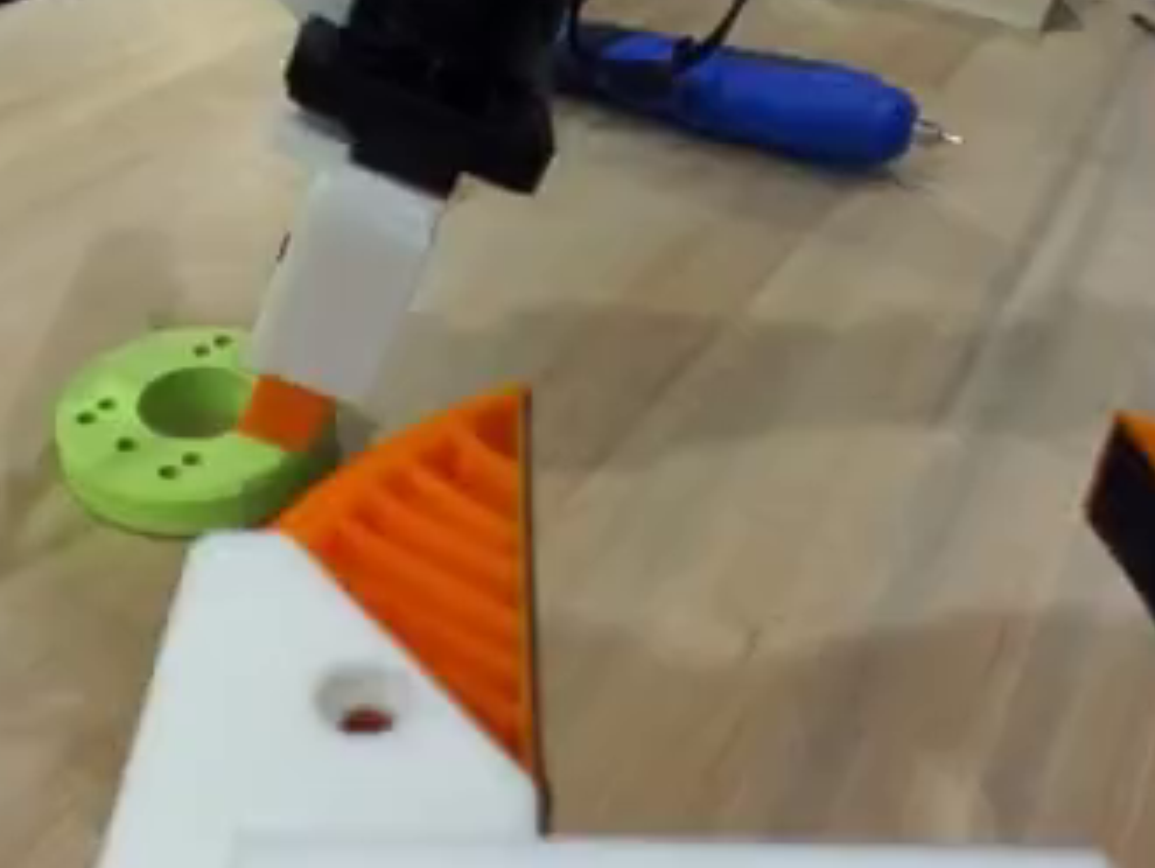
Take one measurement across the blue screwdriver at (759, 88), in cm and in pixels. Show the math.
Real size ≈ 4.5 cm
Edges: (745, 146), (768, 54)
Size in the image = √((768 - 745)² + (146 - 54)²) = 95 px
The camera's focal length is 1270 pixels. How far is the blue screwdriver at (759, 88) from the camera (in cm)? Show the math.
Distance from the camera = focal length · real size / size in the image = 1270 · 4.5 / 95 = 60.2 cm
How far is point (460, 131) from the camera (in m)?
0.300
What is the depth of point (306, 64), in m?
0.295
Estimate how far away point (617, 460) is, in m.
0.440
